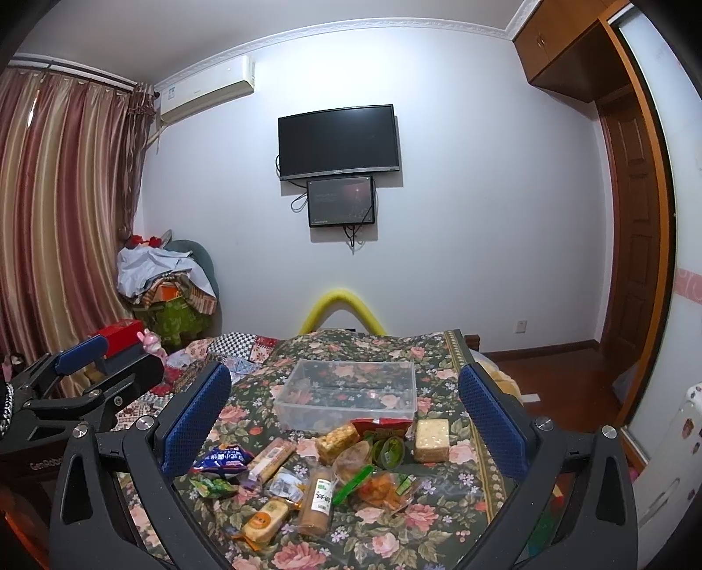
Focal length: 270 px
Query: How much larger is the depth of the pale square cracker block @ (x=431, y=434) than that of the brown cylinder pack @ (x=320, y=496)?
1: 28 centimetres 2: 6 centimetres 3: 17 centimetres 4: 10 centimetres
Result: 4
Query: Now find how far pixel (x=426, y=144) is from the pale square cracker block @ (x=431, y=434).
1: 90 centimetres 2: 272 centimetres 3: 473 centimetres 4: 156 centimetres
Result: 4
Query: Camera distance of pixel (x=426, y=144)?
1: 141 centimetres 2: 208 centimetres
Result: 1
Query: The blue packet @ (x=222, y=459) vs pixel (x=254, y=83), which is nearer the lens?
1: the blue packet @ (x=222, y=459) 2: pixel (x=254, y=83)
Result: 1
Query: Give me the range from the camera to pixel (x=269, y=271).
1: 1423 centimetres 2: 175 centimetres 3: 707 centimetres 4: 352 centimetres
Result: 2
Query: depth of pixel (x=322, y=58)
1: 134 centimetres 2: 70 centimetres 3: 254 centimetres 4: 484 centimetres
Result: 1
